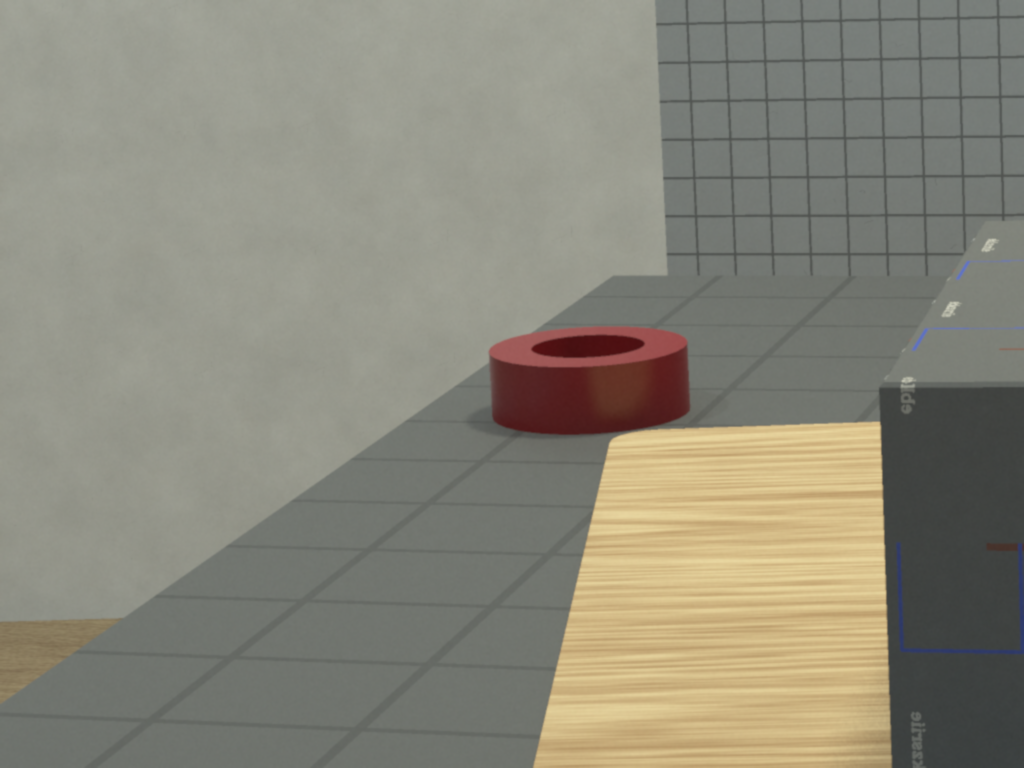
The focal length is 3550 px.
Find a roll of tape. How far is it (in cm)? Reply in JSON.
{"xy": [589, 380], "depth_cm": 96.9}
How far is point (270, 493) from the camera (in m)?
3.164
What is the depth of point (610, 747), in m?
0.693
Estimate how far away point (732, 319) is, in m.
1.120
